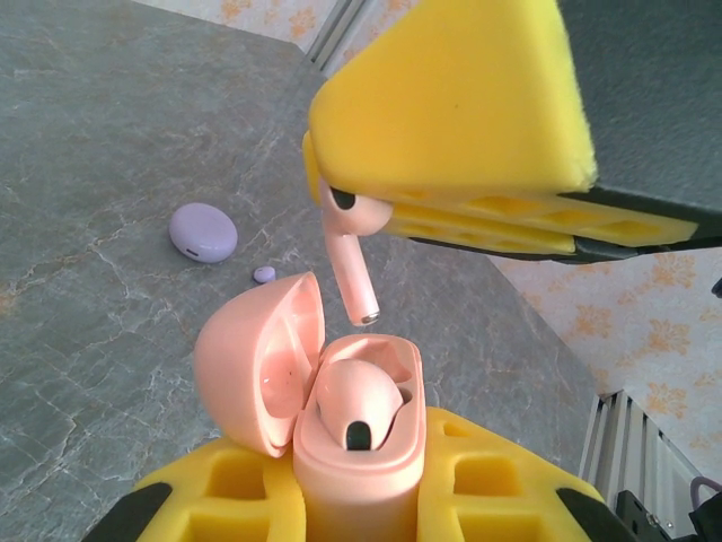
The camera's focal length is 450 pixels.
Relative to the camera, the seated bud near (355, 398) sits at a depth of six centimetres.
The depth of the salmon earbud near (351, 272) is eight centimetres.
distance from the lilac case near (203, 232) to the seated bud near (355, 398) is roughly twenty-eight centimetres
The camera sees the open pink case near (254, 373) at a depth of six centimetres.
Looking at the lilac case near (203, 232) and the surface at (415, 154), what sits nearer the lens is the surface at (415, 154).
